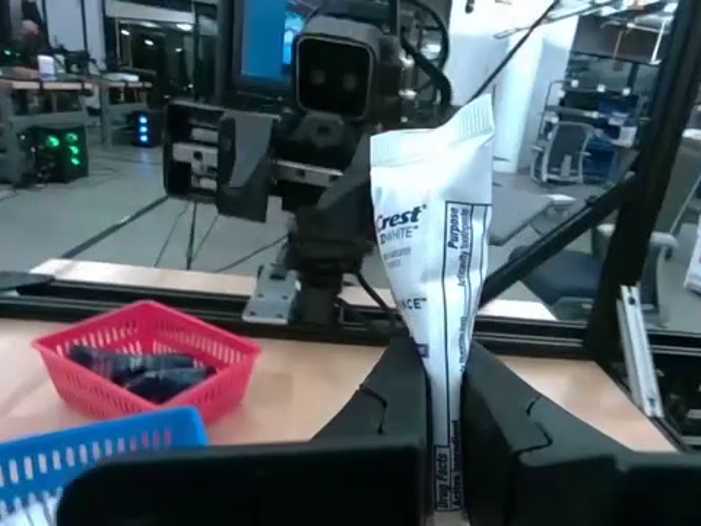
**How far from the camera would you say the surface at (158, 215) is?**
3.75 m.

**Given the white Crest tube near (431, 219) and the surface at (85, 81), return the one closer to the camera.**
The white Crest tube near (431, 219).

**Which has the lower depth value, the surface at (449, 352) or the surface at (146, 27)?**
The surface at (449, 352).

